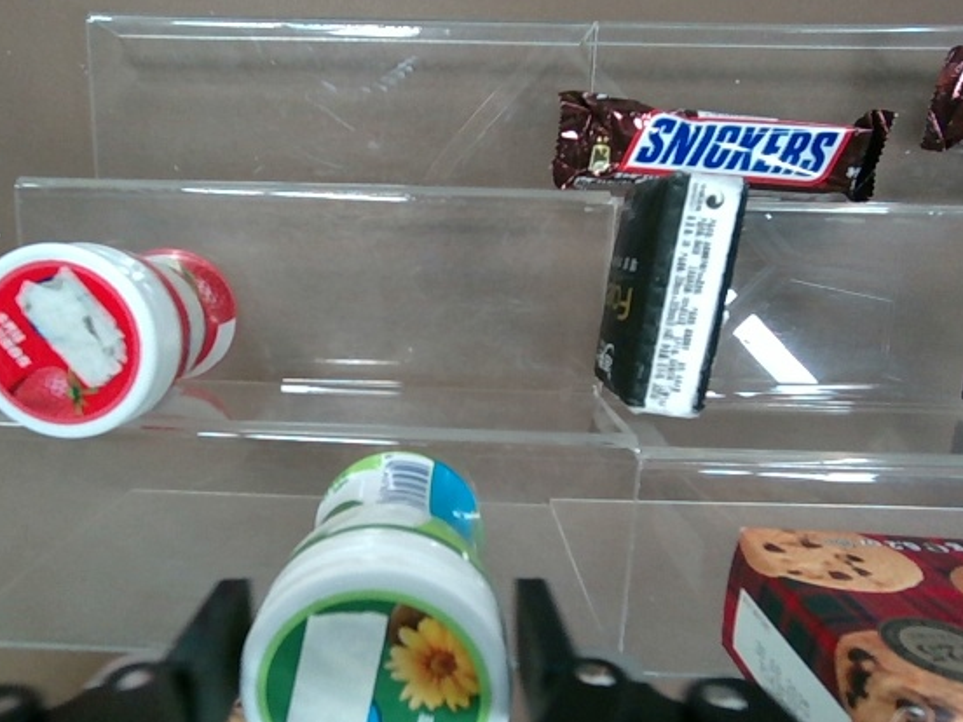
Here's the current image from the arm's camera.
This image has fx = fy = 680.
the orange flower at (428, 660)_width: 14 millimeters
